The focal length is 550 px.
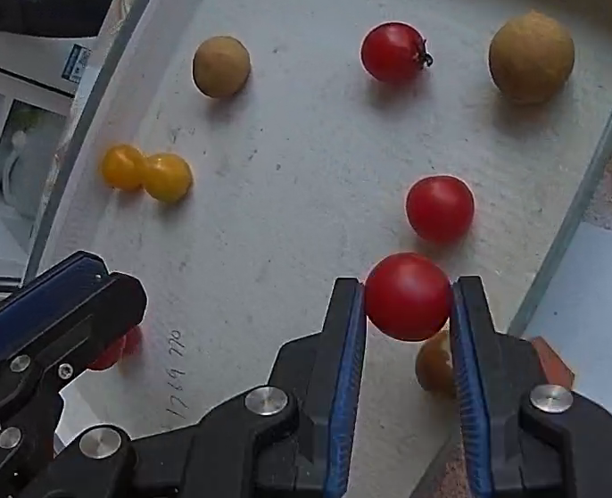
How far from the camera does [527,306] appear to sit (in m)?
0.133

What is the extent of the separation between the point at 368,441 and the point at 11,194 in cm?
98.3

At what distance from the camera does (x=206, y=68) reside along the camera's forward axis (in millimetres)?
212

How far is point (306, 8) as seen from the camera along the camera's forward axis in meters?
0.213

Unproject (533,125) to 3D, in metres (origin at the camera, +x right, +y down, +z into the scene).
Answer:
(0.072, -0.039, 0.162)

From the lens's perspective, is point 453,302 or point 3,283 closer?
point 453,302

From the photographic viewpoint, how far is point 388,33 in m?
0.170

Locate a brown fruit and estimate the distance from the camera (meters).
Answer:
(434, 361), 0.157 meters

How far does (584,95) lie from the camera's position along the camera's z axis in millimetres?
153

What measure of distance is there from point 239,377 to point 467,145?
0.413ft

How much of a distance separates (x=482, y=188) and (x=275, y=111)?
0.091m

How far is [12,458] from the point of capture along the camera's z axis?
10.8 cm

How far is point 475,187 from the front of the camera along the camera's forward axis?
17.1 centimetres

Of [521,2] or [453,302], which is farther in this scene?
[521,2]

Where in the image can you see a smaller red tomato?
(408, 296)

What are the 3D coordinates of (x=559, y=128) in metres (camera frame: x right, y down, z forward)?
(0.080, -0.037, 0.157)

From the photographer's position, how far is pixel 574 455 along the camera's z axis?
6.7 centimetres

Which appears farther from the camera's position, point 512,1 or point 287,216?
point 287,216

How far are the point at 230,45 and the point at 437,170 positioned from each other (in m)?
0.100
